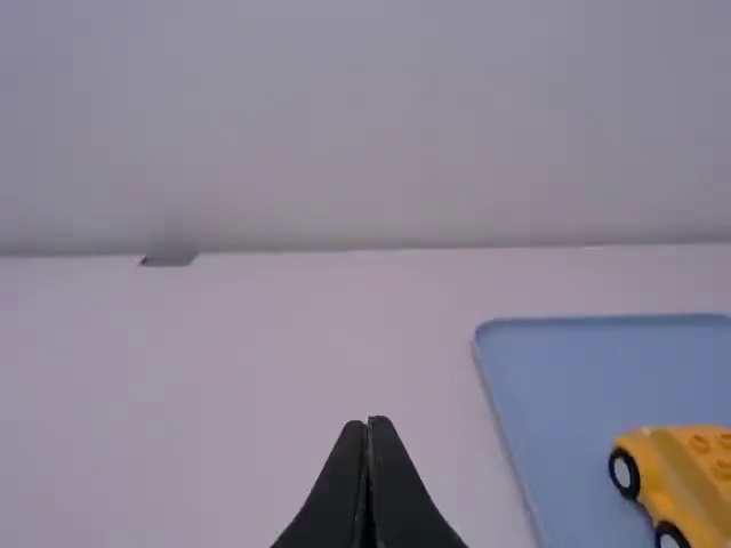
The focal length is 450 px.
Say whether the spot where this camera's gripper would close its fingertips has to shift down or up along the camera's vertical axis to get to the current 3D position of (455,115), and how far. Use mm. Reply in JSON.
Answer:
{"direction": "up", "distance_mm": 226}

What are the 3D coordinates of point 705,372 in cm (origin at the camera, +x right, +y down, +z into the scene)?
(29.0, 8.0, 38.0)

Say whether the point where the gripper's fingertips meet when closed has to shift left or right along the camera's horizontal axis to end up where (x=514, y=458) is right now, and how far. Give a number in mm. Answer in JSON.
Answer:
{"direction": "right", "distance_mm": 101}

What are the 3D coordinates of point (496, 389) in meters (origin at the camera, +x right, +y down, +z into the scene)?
(0.106, 0.091, 0.367)

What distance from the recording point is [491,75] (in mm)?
502

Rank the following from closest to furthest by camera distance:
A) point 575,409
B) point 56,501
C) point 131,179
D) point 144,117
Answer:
point 56,501
point 575,409
point 144,117
point 131,179

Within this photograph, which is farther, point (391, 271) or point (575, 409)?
point (391, 271)

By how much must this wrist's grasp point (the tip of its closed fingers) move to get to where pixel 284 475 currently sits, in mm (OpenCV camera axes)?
(-56, 98, 208)

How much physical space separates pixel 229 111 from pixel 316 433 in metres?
0.38

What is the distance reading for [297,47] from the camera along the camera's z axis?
19.10 inches

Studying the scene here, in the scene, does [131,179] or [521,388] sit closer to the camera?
[521,388]

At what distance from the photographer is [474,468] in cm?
30.6

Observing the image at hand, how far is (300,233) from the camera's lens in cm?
59.8

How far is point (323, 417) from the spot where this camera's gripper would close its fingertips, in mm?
263

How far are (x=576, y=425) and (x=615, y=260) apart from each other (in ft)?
0.98

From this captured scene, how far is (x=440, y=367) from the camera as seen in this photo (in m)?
0.39

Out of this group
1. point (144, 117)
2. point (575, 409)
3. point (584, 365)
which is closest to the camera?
point (575, 409)

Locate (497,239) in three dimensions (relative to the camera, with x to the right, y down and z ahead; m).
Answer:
(0.176, -0.054, 0.606)

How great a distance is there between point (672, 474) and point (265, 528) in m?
0.24

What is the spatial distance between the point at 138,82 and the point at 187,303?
0.841 feet

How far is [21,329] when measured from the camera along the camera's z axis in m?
0.44

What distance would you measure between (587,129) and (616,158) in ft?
0.18

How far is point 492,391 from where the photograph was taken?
0.36 meters

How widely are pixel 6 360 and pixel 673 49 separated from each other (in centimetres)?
74.8

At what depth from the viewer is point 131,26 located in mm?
472

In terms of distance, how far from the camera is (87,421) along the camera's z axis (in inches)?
13.49

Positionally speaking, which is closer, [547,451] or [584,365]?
[547,451]
